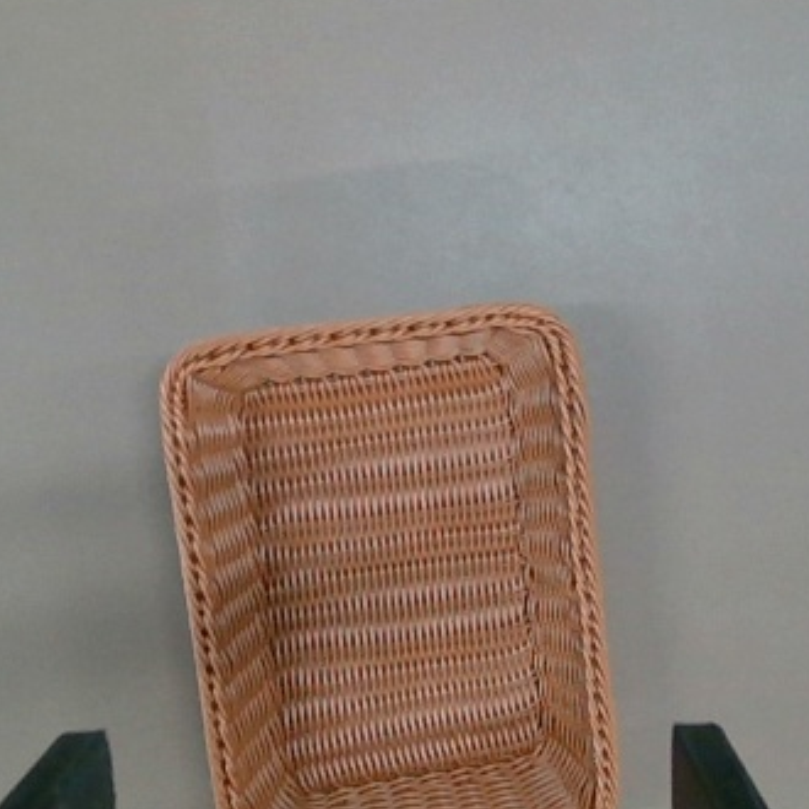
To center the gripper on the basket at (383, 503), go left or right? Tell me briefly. Going by the photo, left.
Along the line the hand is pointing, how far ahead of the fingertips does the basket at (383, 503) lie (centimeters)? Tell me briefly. 44.4 cm along the approach axis.
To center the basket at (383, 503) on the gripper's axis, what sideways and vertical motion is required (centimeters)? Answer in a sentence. Move the gripper 3.2 cm to the left and 6.0 cm down.
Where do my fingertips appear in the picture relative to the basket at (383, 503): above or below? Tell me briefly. In the picture, the fingertips are below the basket at (383, 503).
